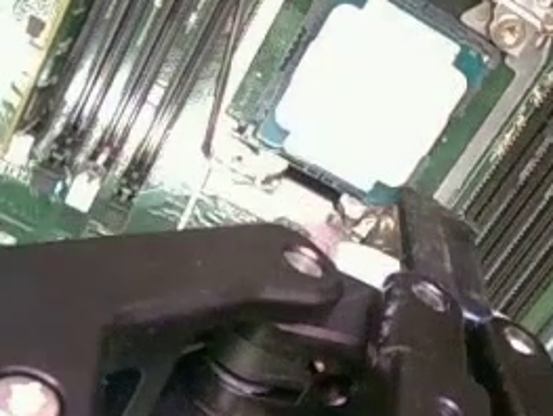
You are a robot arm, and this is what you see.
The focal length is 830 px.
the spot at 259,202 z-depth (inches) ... 10
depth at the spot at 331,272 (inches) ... 5
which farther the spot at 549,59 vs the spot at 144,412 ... spot at 549,59
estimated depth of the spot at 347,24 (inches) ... 9
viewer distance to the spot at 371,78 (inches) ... 9
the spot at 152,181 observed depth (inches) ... 10
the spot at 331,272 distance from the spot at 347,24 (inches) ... 5
